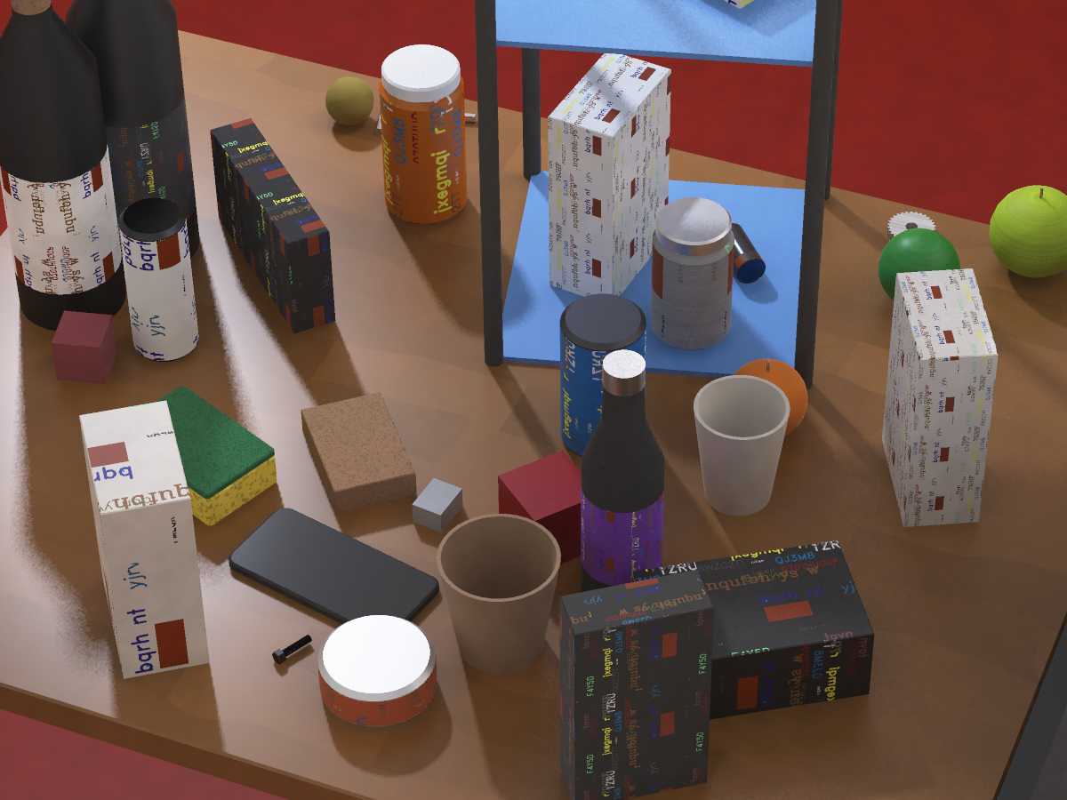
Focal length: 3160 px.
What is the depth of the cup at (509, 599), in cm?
229.5
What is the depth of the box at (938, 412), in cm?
243.5
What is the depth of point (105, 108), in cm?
252.8
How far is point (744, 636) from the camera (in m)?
2.24
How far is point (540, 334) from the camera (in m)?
2.57
